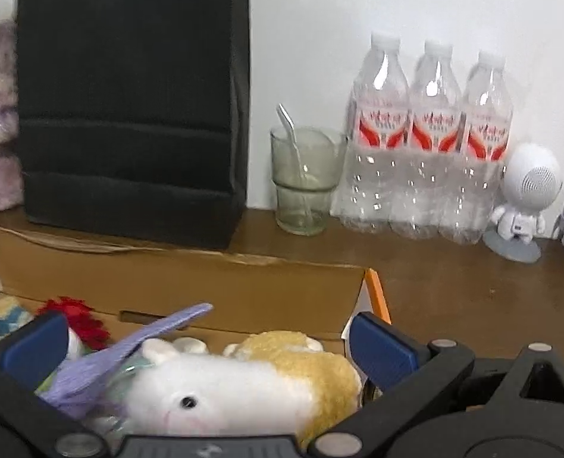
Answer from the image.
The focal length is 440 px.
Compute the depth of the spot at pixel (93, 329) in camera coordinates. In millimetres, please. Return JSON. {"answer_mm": 291}
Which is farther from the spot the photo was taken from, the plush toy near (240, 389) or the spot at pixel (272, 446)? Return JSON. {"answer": "plush toy near (240, 389)"}
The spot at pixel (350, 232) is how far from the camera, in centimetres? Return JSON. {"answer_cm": 52.5}
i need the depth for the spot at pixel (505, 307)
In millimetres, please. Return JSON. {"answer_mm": 407}
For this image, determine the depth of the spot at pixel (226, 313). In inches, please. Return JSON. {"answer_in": 13.4}
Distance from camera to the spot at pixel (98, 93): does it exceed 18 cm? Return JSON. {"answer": true}
